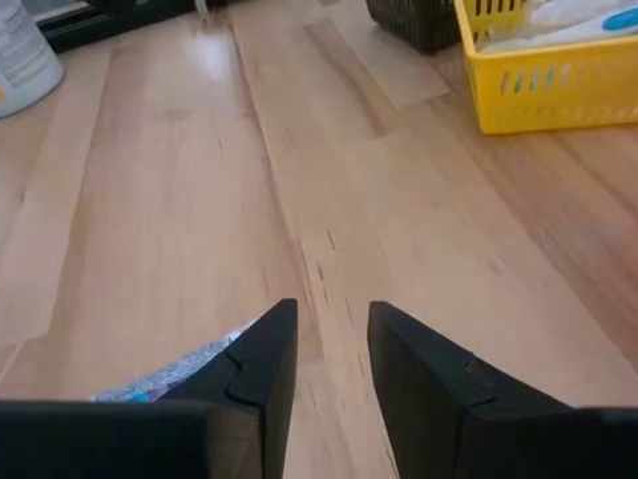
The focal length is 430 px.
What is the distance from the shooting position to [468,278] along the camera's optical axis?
20.1cm

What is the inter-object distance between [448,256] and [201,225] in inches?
5.54

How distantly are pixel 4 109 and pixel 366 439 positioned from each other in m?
0.44

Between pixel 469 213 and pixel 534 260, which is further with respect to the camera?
pixel 469 213

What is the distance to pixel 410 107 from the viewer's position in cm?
29.6

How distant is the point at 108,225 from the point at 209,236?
75 mm

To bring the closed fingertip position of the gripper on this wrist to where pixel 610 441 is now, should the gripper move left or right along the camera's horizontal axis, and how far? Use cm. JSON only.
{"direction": "right", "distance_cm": 1.8}

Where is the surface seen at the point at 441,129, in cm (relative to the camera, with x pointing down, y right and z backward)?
(-6.9, 7.7, -27.5)

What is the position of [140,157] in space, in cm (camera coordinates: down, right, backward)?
(-6.1, -13.3, -31.5)

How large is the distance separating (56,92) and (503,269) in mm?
441

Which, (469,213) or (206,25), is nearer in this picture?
(469,213)

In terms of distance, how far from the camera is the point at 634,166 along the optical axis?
22.8 cm

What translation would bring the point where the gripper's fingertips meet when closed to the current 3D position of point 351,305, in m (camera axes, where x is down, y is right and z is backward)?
(0.011, 0.009, -0.093)

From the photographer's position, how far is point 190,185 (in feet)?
0.93

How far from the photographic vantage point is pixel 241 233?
245 millimetres

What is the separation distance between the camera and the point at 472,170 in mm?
246

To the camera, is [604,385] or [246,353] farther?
[604,385]

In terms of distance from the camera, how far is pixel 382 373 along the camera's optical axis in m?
0.09

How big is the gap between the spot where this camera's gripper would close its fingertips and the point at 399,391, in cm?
3.0

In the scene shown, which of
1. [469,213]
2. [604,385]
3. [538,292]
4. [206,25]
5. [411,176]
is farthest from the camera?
[206,25]

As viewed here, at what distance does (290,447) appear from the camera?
16.5cm

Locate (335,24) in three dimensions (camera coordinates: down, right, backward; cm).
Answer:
(-20.0, 1.5, -40.2)

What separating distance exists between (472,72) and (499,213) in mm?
76

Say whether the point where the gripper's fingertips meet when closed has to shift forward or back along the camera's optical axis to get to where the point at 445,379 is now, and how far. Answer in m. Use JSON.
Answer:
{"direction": "back", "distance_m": 0.043}

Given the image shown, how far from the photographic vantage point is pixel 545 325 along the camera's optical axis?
0.18 metres

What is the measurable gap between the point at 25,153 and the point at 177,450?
40.5cm

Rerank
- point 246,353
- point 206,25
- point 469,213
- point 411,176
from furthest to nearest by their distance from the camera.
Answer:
point 206,25 > point 411,176 > point 469,213 > point 246,353
